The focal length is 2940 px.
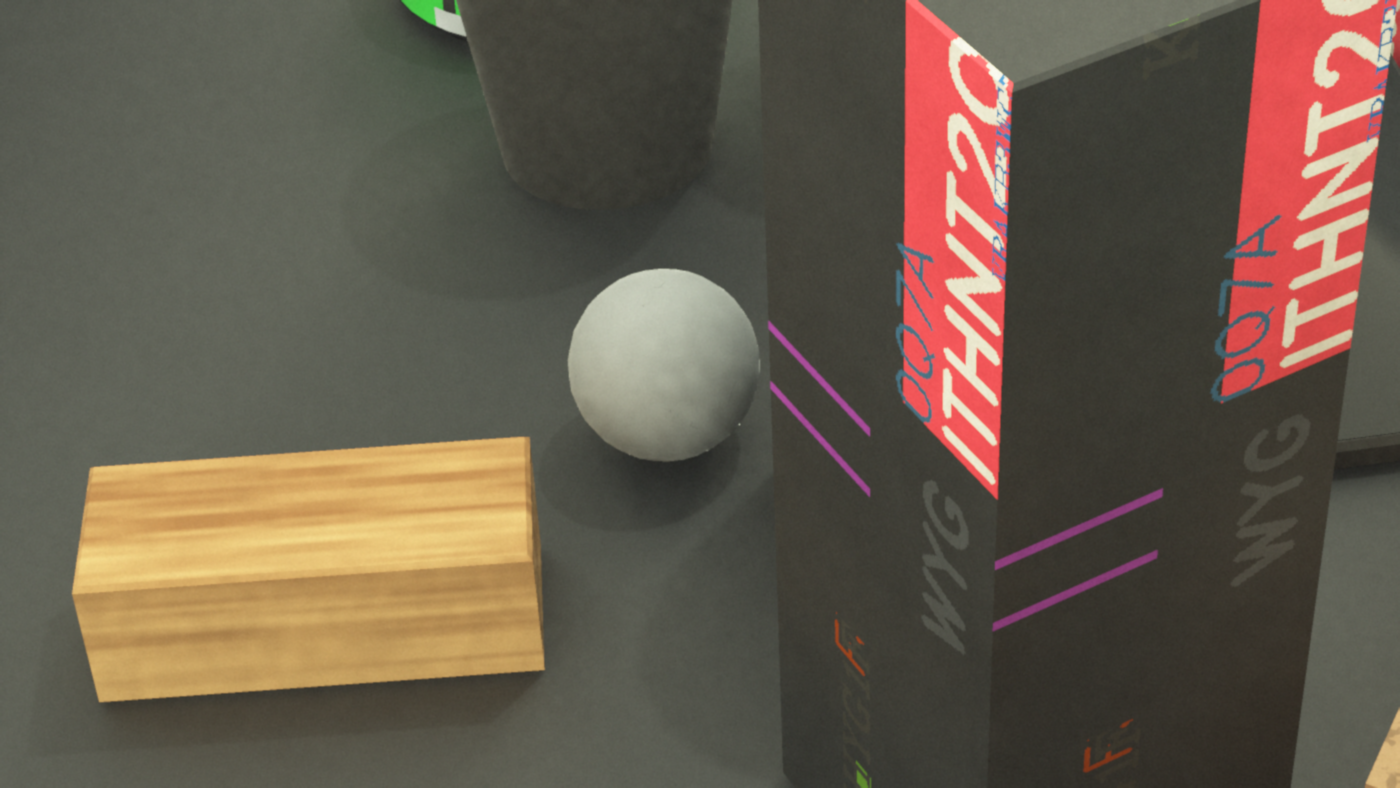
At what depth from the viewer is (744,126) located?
761 millimetres

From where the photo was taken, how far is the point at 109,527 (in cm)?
60.6

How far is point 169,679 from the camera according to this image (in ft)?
2.002

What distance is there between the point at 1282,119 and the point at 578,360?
23.8cm

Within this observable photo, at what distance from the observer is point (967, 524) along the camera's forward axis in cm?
47.1

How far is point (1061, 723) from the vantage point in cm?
50.2

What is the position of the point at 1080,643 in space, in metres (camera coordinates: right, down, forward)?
(0.063, 0.042, 0.491)

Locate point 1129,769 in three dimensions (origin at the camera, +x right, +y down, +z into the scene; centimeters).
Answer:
(7.6, 6.6, 52.1)

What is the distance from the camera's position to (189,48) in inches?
31.45

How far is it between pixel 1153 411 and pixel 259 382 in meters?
0.286

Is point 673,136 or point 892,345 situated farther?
point 673,136

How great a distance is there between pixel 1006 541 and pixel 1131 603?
38mm

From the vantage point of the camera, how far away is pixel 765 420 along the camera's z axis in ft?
2.210

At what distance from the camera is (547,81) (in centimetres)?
70.6

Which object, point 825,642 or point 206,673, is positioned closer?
point 825,642

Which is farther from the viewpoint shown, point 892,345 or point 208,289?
point 208,289

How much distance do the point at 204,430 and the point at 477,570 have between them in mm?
112
